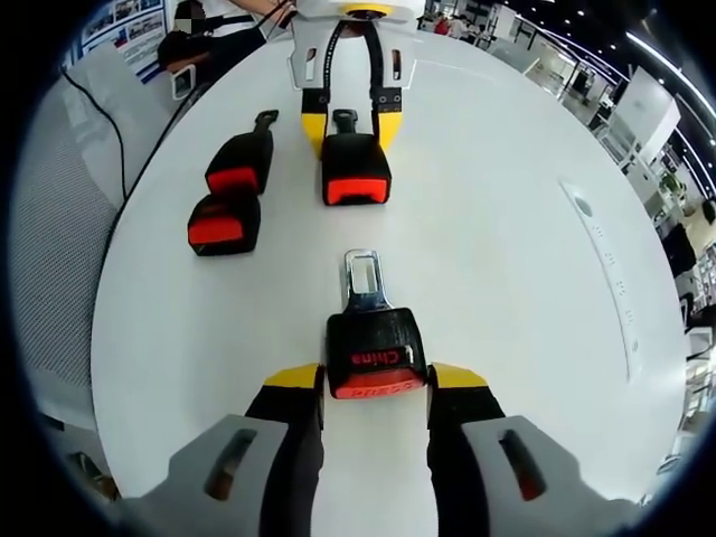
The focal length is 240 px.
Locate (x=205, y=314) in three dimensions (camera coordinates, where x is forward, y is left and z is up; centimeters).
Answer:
(13.6, 11.2, -3.3)

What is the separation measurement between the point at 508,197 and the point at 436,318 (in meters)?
0.169

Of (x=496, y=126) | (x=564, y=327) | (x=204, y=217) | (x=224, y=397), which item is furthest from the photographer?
(x=496, y=126)

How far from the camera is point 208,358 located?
0.123m

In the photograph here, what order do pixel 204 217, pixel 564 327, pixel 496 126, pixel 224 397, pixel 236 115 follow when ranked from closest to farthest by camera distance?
pixel 224 397
pixel 204 217
pixel 564 327
pixel 236 115
pixel 496 126

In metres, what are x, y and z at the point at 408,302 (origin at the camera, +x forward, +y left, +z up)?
(0.156, -0.028, -0.024)

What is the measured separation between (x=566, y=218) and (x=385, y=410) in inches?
12.25

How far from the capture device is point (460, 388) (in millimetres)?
81

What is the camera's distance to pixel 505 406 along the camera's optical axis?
126 millimetres

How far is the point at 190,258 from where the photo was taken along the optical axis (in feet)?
0.501

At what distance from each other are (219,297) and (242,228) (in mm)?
51

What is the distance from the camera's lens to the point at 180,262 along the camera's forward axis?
5.92 inches

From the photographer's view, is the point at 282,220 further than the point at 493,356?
Yes

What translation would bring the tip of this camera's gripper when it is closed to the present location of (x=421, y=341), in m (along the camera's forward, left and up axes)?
(0.003, -0.027, 0.019)

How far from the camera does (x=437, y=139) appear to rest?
0.818 ft

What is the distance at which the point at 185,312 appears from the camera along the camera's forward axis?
13.4cm

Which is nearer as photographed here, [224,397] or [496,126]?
[224,397]

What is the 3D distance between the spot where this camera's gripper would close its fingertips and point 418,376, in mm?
26

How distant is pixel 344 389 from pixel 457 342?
82 millimetres

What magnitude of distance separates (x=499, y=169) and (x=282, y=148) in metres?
0.252

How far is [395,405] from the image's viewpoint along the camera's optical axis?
0.411 feet

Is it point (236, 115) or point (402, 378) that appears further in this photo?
point (236, 115)

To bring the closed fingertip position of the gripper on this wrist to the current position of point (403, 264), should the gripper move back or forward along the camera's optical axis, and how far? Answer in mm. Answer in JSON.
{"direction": "forward", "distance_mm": 43}

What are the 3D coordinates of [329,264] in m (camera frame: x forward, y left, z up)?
(0.163, 0.026, 0.002)

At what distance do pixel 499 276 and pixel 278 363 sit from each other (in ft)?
0.576

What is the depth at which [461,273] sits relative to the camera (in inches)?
6.71

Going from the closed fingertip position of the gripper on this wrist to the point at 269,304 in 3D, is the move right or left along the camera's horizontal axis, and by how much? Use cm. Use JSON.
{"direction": "left", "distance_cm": 6.8}
